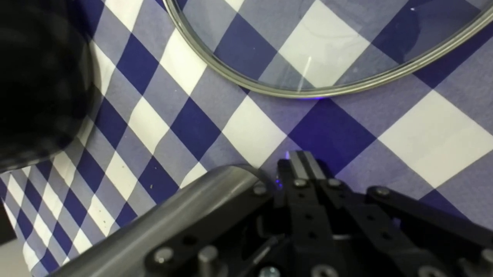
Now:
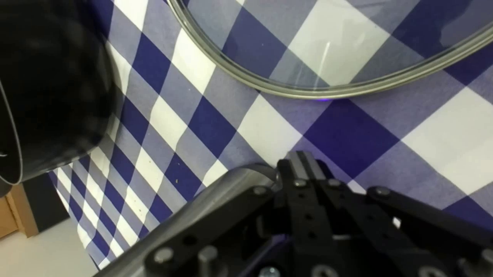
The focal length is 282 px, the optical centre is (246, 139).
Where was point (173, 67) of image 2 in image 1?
[160, 69]
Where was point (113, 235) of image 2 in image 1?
[67, 253]
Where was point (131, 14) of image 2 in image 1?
[122, 14]
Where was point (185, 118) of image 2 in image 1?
[168, 119]
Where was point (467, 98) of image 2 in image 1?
[434, 99]
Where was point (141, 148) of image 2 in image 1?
[114, 152]
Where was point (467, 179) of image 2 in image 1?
[435, 173]
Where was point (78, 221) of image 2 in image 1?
[26, 238]
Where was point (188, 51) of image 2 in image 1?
[178, 53]
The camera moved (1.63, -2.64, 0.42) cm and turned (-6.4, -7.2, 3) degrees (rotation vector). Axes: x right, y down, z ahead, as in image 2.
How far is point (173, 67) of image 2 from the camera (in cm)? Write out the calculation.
In image 1: (160, 69)
Lens distortion: small
Without the rotation = (160, 69) rotated by (6.4, 7.2, -3) degrees = (191, 41)
Parallax in y = 41 - 67 = -26 px
Pixels from centre = 41 - 139 = -98 px
Depth = (focal length · move down - pixels from centre · move ahead) / parallax = (282 · (-2.64) - (-98) · 0.42) / (-26) = (-744.48 - (-41.16)) / (-26) = -703.32 / (-26) = 27.1 cm
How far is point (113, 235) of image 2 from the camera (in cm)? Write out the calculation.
In image 1: (67, 253)
Lens distortion: small
Without the rotation = (67, 253) rotated by (6.4, 7.2, -3) degrees = (123, 219)
Parallax in y = 219 - 235 = -16 px
Pixels from centre = 219 - 139 = 80 px
Depth = (focal length · move down - pixels from centre · move ahead) / parallax = (282 · (-2.64) - 80 · 0.42) / (-16) = (-744.48 - 33.6) / (-16) = -778.08 / (-16) = 48.6 cm
